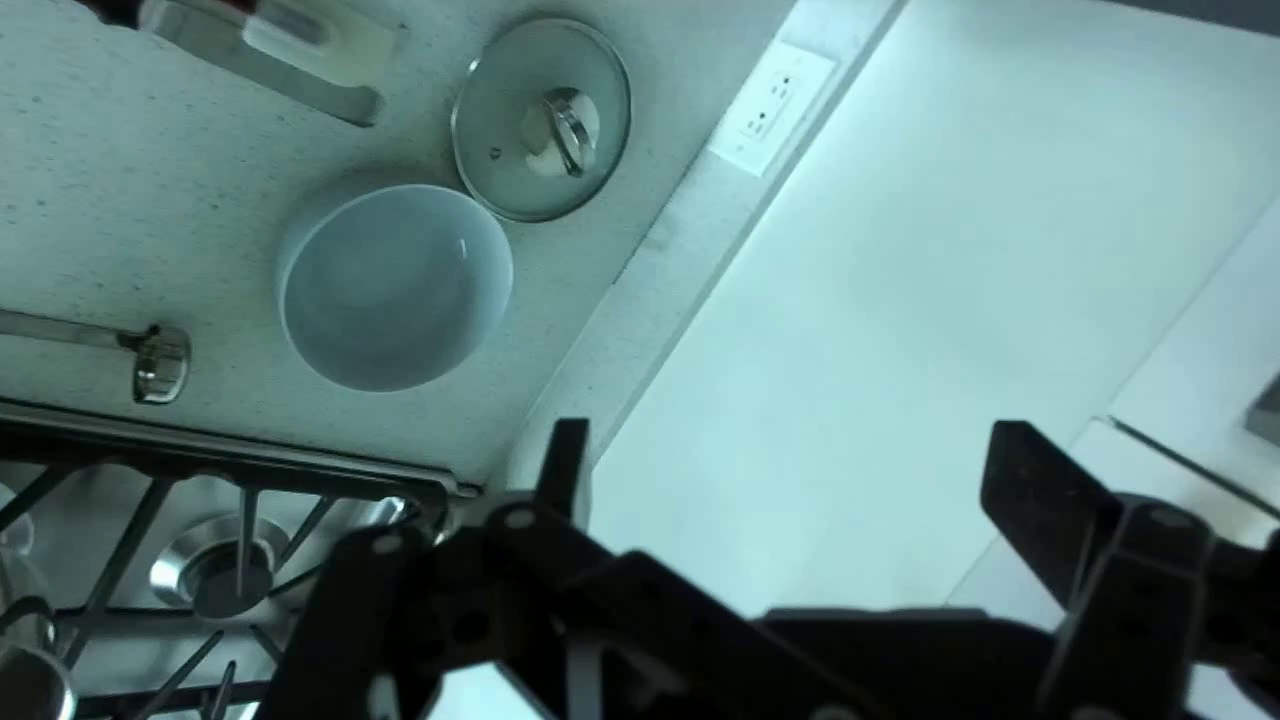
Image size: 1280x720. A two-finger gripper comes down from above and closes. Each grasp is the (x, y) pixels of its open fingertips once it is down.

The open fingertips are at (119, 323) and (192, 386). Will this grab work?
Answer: Yes

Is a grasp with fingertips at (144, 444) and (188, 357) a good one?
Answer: No

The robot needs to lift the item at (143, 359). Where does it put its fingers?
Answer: [[123, 353], [194, 363]]

